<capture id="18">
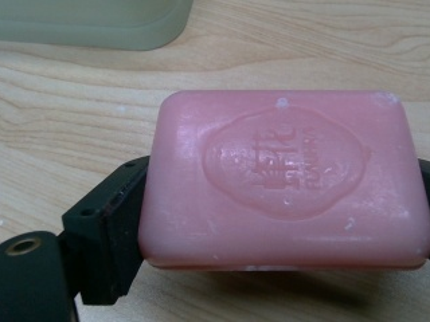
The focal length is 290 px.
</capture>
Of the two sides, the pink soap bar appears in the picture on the right.
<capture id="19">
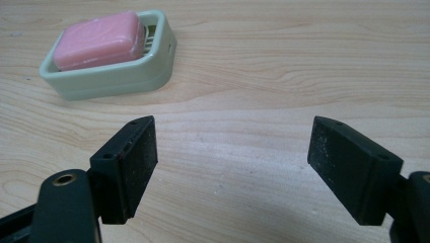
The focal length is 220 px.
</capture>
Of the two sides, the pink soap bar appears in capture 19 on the left.
